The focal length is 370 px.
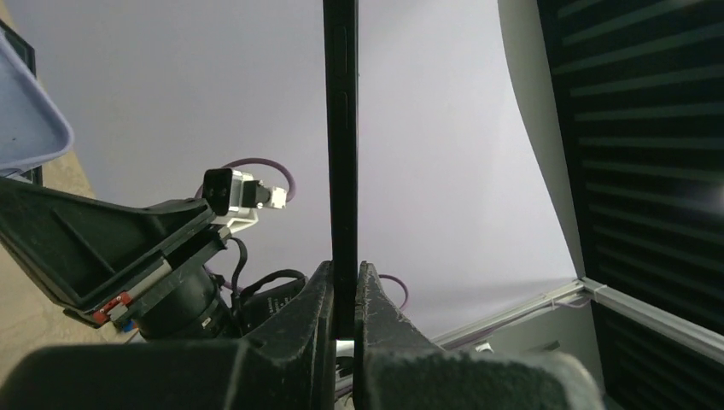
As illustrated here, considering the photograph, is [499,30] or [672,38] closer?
[499,30]

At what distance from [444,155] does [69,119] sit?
736 millimetres

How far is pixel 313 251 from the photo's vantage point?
30.53 inches

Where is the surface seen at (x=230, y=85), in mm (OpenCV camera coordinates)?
(-265, -237, 707)

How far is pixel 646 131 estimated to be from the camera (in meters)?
1.872

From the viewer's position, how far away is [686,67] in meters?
1.612

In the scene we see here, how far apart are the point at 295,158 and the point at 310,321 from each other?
0.685 metres

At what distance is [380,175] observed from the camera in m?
0.796

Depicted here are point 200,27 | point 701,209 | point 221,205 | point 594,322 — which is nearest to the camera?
point 221,205

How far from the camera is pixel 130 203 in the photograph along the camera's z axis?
0.705m

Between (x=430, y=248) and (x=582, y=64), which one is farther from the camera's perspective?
(x=582, y=64)

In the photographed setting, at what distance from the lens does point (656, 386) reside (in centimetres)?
247.6

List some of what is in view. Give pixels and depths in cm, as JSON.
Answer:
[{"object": "dark slatted panel", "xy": [632, 154], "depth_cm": 198.8}, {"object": "phone", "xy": [341, 128], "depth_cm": 10.1}]

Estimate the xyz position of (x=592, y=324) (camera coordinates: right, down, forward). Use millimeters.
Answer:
(1728, 892, 2799)

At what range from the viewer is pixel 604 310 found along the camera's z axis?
105.41 inches

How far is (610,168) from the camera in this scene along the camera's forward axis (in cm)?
215.1

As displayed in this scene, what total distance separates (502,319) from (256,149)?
663 millimetres

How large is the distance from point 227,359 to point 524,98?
101.24 inches
